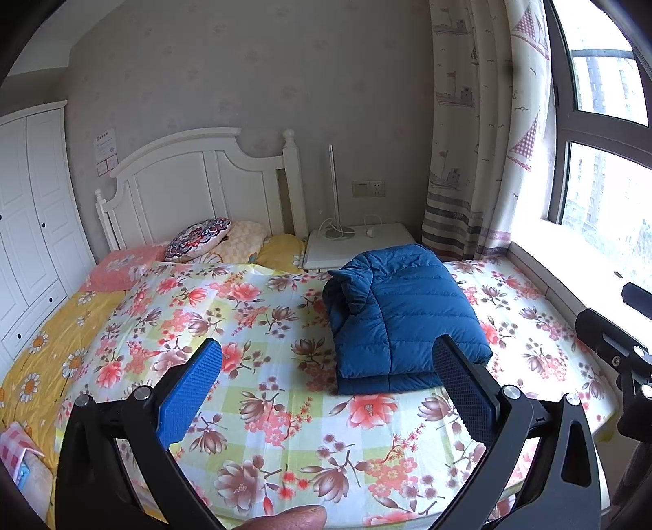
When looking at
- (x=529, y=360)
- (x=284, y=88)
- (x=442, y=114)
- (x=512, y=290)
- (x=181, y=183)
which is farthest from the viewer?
(x=181, y=183)

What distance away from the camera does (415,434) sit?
0.287 metres

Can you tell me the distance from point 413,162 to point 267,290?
996 mm

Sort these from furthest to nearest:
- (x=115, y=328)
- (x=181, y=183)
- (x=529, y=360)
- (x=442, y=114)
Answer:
1. (x=181, y=183)
2. (x=442, y=114)
3. (x=115, y=328)
4. (x=529, y=360)

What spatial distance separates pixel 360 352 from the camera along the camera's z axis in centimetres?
32.5

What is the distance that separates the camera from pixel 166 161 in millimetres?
1109

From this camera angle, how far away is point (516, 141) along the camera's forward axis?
0.456m

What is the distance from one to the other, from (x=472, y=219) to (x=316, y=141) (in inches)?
31.59

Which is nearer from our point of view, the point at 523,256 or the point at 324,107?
the point at 523,256

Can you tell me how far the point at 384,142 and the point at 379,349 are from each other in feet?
3.633

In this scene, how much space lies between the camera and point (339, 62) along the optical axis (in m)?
0.913

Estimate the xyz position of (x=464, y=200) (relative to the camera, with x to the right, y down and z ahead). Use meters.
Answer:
(0.567, -0.285, 0.905)

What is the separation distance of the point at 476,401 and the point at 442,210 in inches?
41.79

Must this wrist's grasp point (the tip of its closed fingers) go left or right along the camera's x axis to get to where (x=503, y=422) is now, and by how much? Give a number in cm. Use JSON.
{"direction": "right", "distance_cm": 5.4}

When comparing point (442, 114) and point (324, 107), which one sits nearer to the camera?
point (442, 114)

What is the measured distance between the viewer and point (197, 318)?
0.497m

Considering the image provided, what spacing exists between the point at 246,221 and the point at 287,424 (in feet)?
3.691

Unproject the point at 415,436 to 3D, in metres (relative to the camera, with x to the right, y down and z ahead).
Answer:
(0.124, 0.237, 0.283)

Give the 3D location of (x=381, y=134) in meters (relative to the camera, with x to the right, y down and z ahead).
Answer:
(0.265, -0.665, 1.098)

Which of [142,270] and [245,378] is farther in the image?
[142,270]

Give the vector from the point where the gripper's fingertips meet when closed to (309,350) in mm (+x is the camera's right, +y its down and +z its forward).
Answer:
(-33, 117, 322)

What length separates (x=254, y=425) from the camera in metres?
0.319

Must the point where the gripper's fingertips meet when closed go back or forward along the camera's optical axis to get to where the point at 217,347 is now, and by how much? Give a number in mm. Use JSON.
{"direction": "back", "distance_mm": 23}

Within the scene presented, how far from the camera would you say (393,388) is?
34.4 cm

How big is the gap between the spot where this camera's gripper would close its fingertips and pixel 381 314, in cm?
25.7

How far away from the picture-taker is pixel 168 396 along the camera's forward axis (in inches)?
2.56

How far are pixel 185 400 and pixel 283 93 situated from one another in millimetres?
1301
